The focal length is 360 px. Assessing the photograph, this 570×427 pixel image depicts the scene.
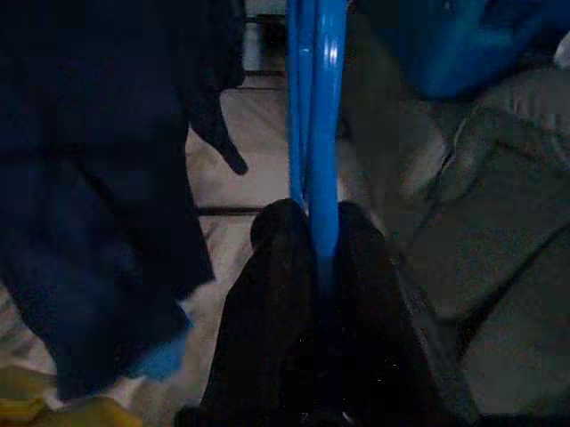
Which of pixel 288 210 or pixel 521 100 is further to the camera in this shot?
pixel 521 100

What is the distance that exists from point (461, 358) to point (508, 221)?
27.9 centimetres

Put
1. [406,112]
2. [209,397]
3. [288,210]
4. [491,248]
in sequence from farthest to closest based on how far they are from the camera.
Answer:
[406,112] → [491,248] → [288,210] → [209,397]

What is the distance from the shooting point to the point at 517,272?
52.8 cm

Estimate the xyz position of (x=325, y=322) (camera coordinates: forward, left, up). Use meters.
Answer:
(0.070, -0.007, -0.022)

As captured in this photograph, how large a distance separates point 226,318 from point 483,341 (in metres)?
0.66

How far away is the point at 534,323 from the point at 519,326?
0.03 metres

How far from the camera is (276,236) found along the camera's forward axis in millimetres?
74

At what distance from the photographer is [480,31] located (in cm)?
53.1

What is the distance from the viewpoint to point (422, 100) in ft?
2.17

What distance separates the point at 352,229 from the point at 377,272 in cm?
1.2

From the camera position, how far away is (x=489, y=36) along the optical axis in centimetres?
53.7

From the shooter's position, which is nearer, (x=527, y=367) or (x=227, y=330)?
(x=227, y=330)

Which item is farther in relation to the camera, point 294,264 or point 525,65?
point 525,65

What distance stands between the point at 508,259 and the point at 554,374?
159 mm

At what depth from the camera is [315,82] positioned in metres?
0.07

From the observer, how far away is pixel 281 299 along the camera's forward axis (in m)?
0.06

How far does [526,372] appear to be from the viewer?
0.50m

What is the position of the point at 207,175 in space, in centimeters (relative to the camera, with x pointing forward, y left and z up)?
(100.5, 22.2, 9.3)

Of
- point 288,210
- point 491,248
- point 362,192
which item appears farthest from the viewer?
point 362,192

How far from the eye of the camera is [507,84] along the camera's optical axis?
513mm

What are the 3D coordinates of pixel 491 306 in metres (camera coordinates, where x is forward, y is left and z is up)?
(0.579, -0.327, -0.157)

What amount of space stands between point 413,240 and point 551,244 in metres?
0.32
